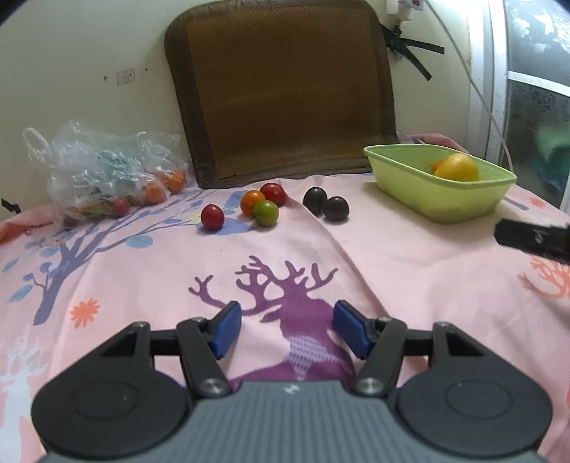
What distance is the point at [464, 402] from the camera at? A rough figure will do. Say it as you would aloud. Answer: Five centimetres
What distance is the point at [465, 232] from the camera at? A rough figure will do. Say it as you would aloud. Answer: Twenty-four centimetres
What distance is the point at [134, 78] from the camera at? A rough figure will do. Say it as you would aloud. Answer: Thirty-three centimetres
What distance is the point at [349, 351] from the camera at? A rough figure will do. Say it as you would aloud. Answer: Fourteen centimetres
